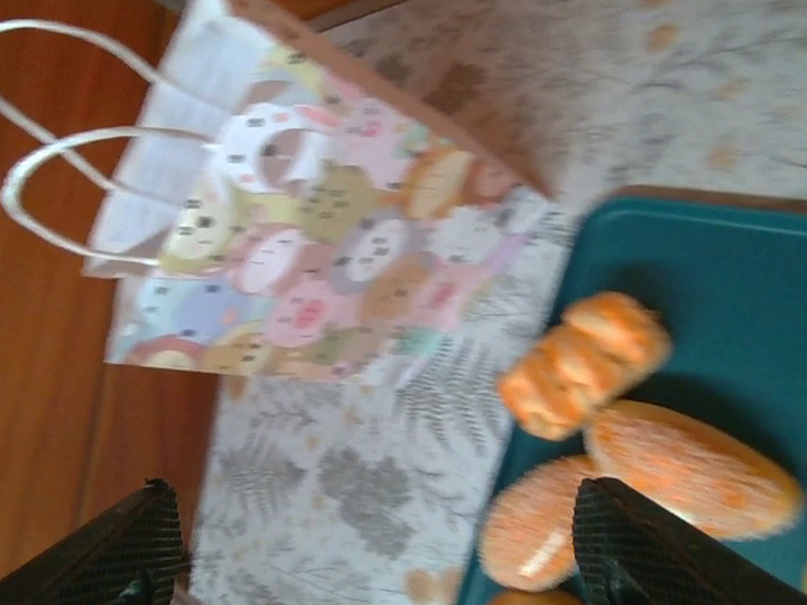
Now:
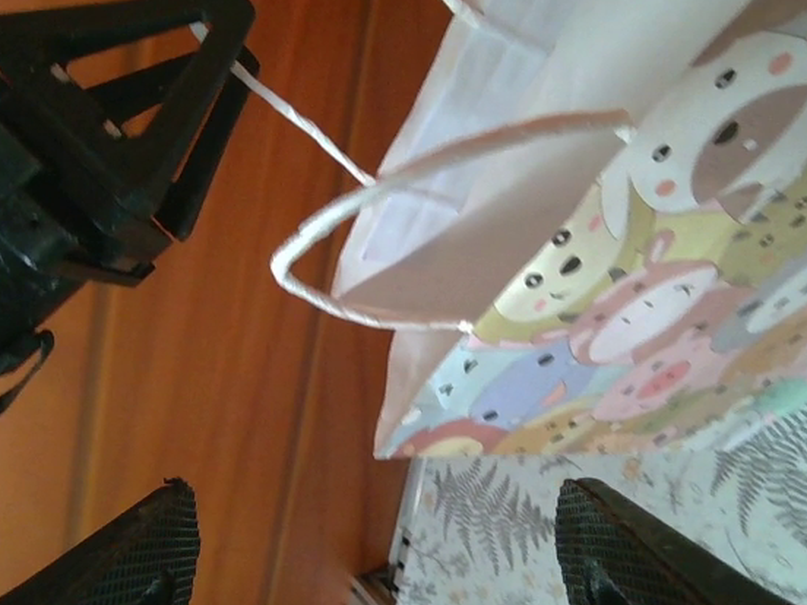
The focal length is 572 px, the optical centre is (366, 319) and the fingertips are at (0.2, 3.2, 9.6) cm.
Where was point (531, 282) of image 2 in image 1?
[185, 232]
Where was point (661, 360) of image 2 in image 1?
[297, 296]
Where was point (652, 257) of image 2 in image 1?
[255, 220]
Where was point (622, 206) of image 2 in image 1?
[224, 188]
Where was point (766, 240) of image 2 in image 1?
[324, 215]
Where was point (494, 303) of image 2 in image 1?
[167, 245]
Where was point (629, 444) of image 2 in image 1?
[314, 373]
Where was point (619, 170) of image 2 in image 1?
[215, 167]
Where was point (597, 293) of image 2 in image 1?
[229, 241]
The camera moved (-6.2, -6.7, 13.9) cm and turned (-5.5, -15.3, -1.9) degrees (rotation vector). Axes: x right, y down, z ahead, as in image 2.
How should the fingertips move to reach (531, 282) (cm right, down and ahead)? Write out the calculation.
In image 1: (185, 232)
Lens distortion: small
Without the rotation = (185, 232) rotated by (5.5, 15.3, 1.9) degrees = (345, 177)
Parallax in x = 345 - 531 = -186 px
Pixels from centre = 345 - 366 = -21 px
Depth = (focal length * move right - pixels from centre * move ahead) / parallax = (572 * (-6.2) - (-21) * 13.9) / (-186) = (-3546.4 - (-291.9)) / (-186) = -3254.5 / (-186) = 17.5 cm
Right of the camera = (x - centre x) * depth / focal length = (531 - 366) * 17.5 / 572 = 5.0 cm
Down from the camera = (y - centre y) * depth / focal length = (282 - 319) * 17.5 / 572 = -1.1 cm
From the fingertips = (right, down, depth) - fingertips = (5.0, -1.1, 17.5) - (0.2, 3.2, 9.6) = (4.8, -4.3, 7.9) cm
Would closing now pinch that exact spot? no
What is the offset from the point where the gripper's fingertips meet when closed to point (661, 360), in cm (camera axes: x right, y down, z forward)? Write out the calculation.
In image 1: (297, 296)
Lens distortion: small
Without the rotation = (297, 296) rotated by (5.5, 15.3, 1.9) degrees = (453, 240)
Parallax in x = 453 - 661 = -208 px
Pixels from centre = 453 - 366 = 87 px
Depth = (focal length * move right - pixels from centre * move ahead) / parallax = (572 * (-6.2) - 87 * 13.9) / (-208) = (-3546.4 - 1209.3) / (-208) = -4755.7 / (-208) = 22.9 cm
Right of the camera = (x - centre x) * depth / focal length = (661 - 366) * 22.9 / 572 = 11.8 cm
Down from the camera = (y - centre y) * depth / focal length = (360 - 319) * 22.9 / 572 = 1.6 cm
From the fingertips = (right, down, depth) - fingertips = (11.8, 1.6, 22.9) - (0.2, 3.2, 9.6) = (11.6, -1.6, 13.3) cm
Would closing now pinch that exact spot? no
